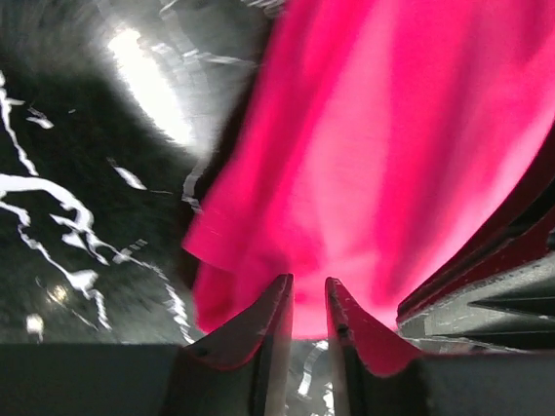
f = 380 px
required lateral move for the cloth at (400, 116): Right
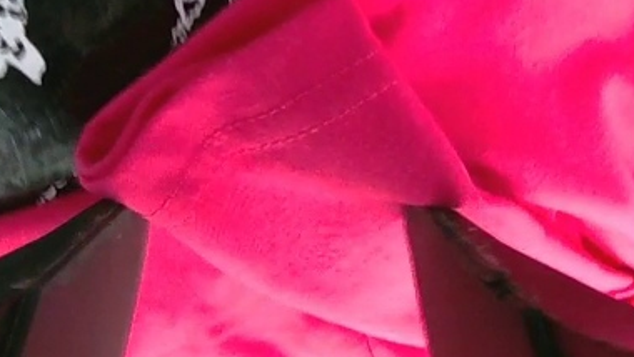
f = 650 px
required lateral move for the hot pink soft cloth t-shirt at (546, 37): Right
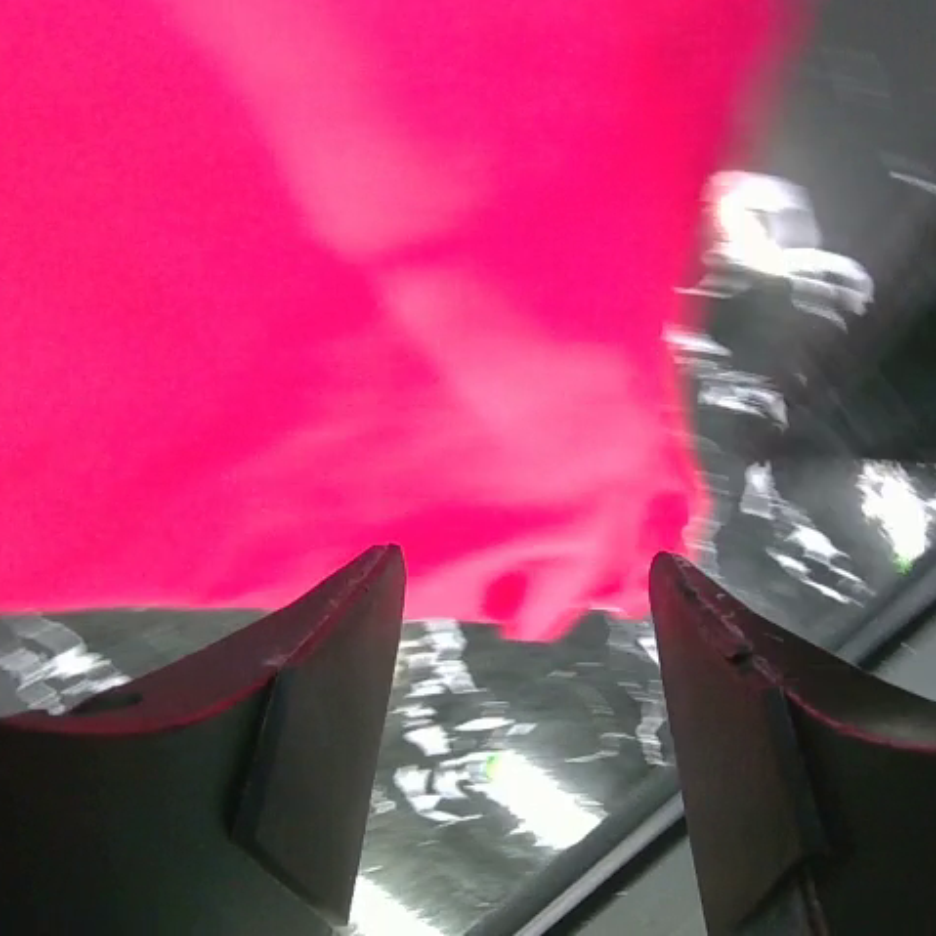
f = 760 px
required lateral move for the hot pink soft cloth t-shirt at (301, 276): Left
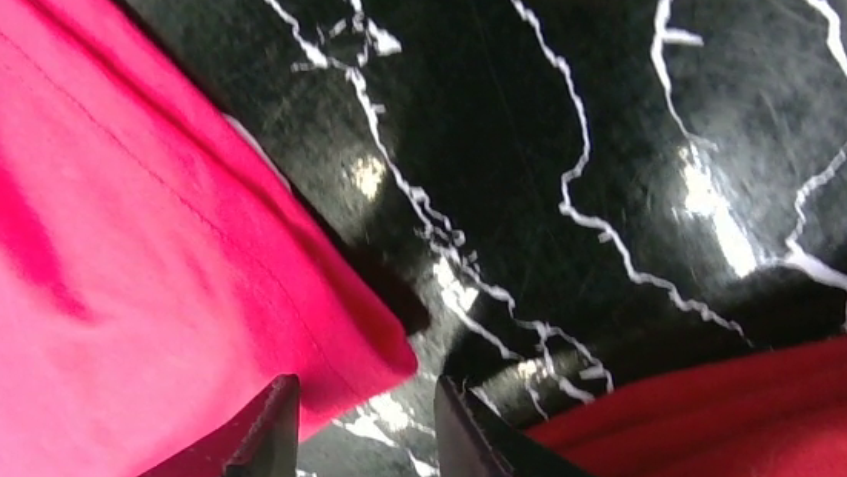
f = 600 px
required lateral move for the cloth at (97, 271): Left
